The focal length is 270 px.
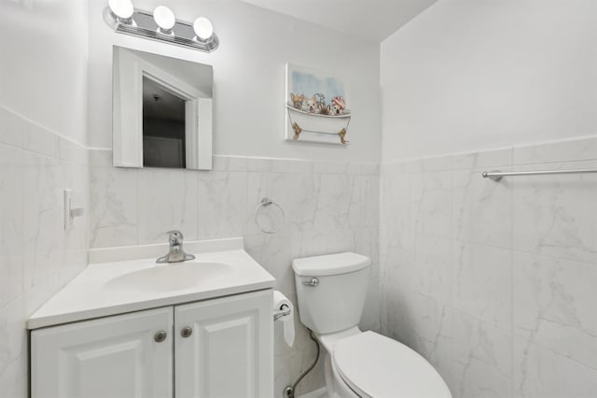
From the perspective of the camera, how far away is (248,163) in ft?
4.77

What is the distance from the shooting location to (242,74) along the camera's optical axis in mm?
1444

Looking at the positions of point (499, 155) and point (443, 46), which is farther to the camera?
point (443, 46)

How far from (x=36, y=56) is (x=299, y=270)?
1.24 meters

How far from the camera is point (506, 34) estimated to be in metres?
1.18

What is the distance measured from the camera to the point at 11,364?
2.01 ft

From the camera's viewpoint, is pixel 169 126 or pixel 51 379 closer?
pixel 51 379

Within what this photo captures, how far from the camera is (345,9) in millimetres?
1533

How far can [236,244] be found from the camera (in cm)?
142

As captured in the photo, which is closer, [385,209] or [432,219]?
[432,219]

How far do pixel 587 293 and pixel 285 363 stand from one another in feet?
4.45

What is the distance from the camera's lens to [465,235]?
133 cm

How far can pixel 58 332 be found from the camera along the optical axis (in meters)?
0.70

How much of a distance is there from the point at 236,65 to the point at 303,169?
0.66m

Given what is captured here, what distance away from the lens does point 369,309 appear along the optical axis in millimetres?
1805

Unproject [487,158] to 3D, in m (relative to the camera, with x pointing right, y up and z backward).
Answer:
(0.86, 0.18, -1.24)

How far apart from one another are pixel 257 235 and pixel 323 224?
413mm

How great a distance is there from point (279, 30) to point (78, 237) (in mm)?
1414

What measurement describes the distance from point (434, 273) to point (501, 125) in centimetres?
80

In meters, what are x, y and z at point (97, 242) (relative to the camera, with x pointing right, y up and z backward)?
(-0.88, -0.19, -1.19)

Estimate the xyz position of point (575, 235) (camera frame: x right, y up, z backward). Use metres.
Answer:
(0.99, -0.13, -0.97)

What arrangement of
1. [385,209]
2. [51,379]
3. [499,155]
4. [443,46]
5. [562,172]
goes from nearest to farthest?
[51,379] → [562,172] → [499,155] → [443,46] → [385,209]

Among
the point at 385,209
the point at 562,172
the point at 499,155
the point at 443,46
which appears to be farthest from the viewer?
the point at 385,209
